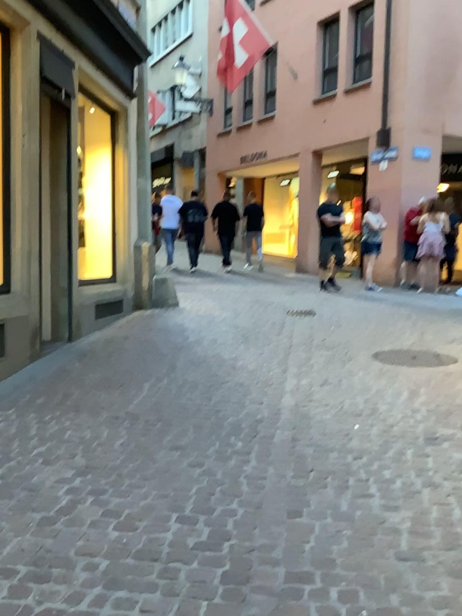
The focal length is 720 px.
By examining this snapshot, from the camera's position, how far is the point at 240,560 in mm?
2540

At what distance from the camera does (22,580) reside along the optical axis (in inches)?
92.4

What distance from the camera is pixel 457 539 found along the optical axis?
269cm

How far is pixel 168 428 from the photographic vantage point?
4059mm

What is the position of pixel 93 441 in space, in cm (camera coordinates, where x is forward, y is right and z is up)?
(378, -72, -70)

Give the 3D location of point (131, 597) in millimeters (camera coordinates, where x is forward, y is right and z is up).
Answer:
(2271, -318, -923)

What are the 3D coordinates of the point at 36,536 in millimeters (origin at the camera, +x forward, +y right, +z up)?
(2670, -729, -855)

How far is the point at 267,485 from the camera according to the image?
3249 mm

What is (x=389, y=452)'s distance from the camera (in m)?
3.67

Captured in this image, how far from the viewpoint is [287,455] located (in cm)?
365

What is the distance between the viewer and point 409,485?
3226mm

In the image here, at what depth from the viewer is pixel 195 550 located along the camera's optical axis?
261cm
